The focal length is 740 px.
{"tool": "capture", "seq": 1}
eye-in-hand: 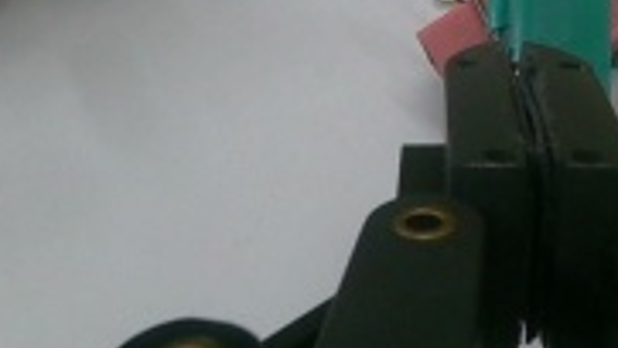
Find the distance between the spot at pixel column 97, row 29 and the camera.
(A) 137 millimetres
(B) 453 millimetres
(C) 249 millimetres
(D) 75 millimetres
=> (C) 249 millimetres
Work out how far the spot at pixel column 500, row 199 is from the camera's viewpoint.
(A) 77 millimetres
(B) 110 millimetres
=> (A) 77 millimetres
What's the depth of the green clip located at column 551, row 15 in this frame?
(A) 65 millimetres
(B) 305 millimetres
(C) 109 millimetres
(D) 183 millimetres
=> (C) 109 millimetres
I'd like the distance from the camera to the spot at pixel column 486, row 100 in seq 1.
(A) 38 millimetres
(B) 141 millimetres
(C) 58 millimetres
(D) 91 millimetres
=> (D) 91 millimetres
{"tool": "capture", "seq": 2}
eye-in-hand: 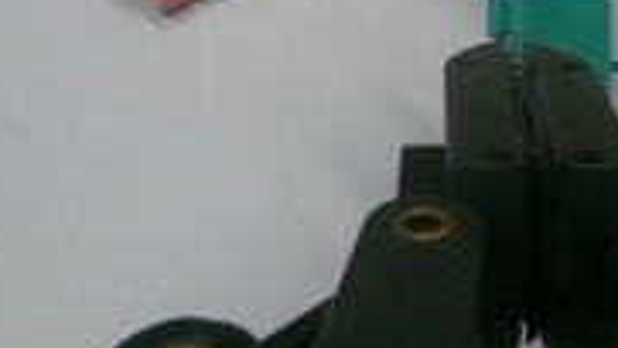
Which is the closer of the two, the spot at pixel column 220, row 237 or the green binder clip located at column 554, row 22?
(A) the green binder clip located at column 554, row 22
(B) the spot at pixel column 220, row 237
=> (A) the green binder clip located at column 554, row 22
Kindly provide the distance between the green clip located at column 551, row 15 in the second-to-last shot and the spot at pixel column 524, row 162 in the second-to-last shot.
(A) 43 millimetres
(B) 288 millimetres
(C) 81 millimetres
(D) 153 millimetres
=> (A) 43 millimetres
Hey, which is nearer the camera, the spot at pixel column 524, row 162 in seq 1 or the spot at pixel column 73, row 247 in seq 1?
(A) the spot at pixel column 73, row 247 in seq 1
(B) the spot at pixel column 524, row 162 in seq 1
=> (B) the spot at pixel column 524, row 162 in seq 1
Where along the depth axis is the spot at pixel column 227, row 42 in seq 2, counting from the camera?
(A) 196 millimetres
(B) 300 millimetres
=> (A) 196 millimetres
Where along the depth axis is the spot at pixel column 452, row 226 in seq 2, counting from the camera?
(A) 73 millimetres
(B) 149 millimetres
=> (A) 73 millimetres
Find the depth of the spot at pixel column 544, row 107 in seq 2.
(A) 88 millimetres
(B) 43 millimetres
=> (A) 88 millimetres
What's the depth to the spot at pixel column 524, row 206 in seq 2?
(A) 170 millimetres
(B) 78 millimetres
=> (B) 78 millimetres
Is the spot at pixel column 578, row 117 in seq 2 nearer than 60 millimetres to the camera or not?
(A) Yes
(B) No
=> (B) No
